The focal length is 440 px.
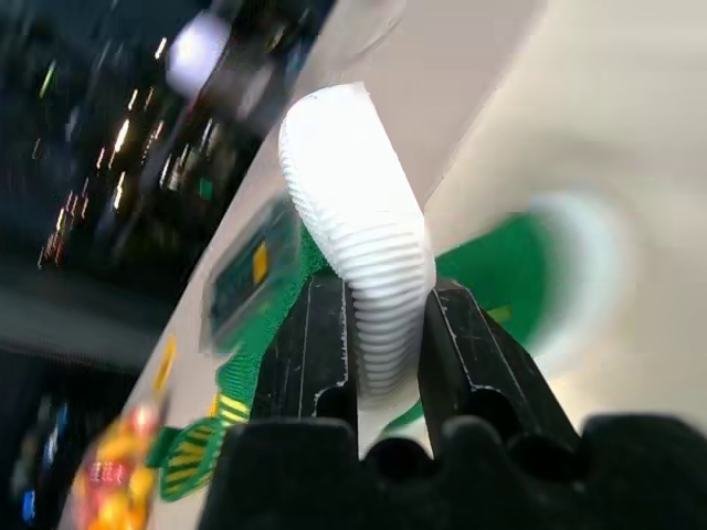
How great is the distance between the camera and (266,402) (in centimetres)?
6.3

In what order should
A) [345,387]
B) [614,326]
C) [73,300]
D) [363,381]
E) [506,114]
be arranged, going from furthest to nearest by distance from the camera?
1. [73,300]
2. [506,114]
3. [614,326]
4. [363,381]
5. [345,387]

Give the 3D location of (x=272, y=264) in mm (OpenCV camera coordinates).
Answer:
(-62, -2, 354)

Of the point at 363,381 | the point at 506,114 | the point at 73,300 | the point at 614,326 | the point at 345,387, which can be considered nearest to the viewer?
the point at 345,387

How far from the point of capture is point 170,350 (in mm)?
560

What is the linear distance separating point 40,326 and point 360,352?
0.896 m

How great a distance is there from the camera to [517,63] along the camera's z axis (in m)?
0.254

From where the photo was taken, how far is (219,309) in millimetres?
398

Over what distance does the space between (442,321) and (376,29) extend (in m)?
0.447

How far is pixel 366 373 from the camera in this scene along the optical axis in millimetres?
85

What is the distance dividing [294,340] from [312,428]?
0.046 ft

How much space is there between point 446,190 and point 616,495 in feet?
0.721

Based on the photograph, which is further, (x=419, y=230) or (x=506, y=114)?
(x=506, y=114)

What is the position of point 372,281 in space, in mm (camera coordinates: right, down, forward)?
(4, 3, 79)

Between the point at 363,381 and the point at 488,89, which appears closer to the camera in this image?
the point at 363,381

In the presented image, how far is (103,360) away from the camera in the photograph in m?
0.795

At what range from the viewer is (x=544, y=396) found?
0.064 m

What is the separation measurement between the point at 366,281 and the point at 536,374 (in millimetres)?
32

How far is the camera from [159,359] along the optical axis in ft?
1.922

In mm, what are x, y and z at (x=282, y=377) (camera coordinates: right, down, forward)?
(-10, 16, 63)

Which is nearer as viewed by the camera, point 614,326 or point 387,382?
point 387,382

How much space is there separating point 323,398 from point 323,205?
3.7cm

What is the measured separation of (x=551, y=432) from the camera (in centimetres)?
6.5
